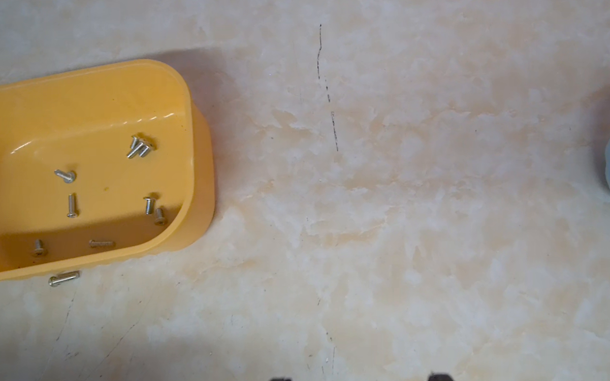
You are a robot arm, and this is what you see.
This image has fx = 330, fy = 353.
At what distance from the camera does the storage box at pixel column 200, row 172 appear? Measure in metres. Tell me briefly.
0.302 metres from the camera.

At what distance from the camera does the bench at pixel column 441, row 184 appear? Measure in metres. Tell me briefly.
0.311 metres from the camera.

At what distance from the camera does the spot at pixel column 540, row 45 appear? Measure in metres. Tell me briefly.
0.334 metres from the camera.

At what distance from the camera does the spot at pixel column 311, row 279 appear? Measure in metres. Tell me briefly.
0.308 metres from the camera.

